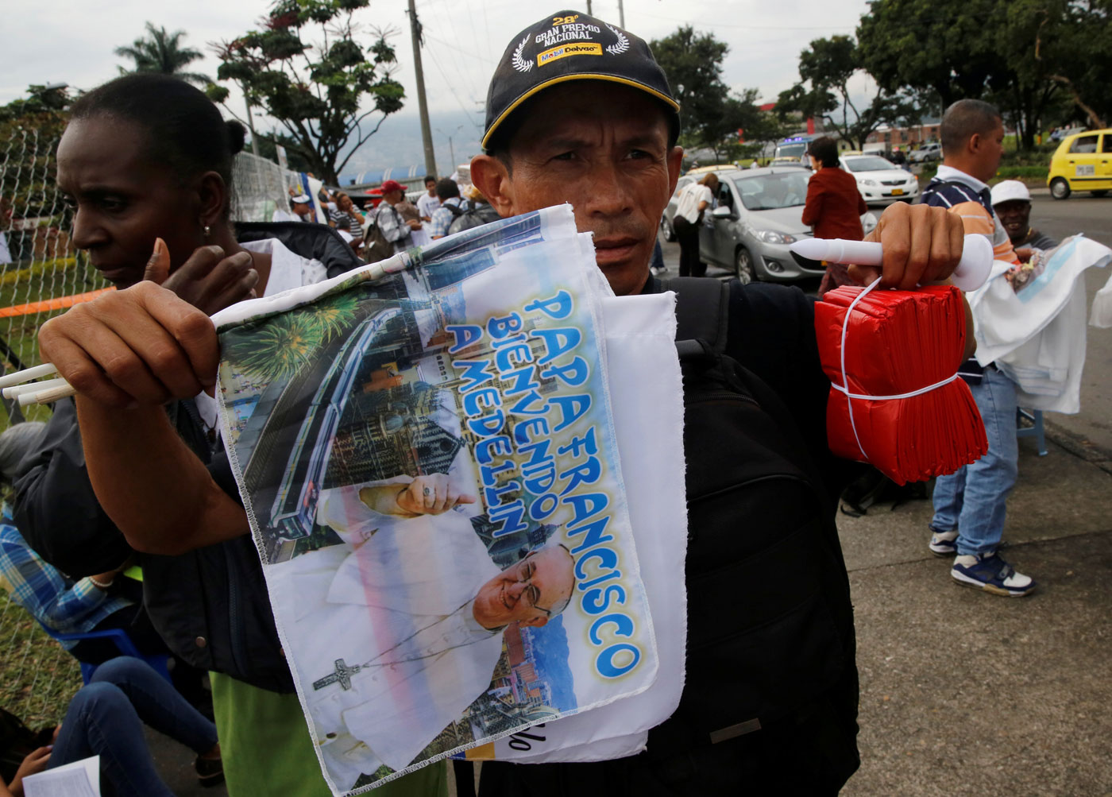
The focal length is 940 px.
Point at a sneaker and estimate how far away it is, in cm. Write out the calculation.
Position in the image: (991, 575)
Edge pixels: (954, 564), (1034, 588)
Size in pixels = sqrt((1034 - 954)**2 + (588 - 564)**2) = 84 px
Actual size ~ 29.2 cm
Depth = focal length * actual size / size in pixels = 940 * 29.2 / 84 = 326.8 cm
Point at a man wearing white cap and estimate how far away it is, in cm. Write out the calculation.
Position in the image: (1017, 216)
Edge pixels: (998, 183), (1037, 249)
Size in pixels = sqrt((1037 - 998)**2 + (249 - 183)**2) = 77 px
Actual size ~ 32.3 cm
Depth = focal length * actual size / size in pixels = 940 * 32.3 / 77 = 394.3 cm
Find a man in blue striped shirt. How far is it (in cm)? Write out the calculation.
Position in the image: (989, 386)
Edge pixels: (969, 99), (986, 590)
Size in pixels = sqrt((986 - 969)**2 + (590 - 99)**2) = 491 px
Actual size ~ 176.6 cm
Depth = focal length * actual size / size in pixels = 940 * 176.6 / 491 = 338.1 cm
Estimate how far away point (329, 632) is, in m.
1.224
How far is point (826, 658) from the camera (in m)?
1.442
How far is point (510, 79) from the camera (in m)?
1.533
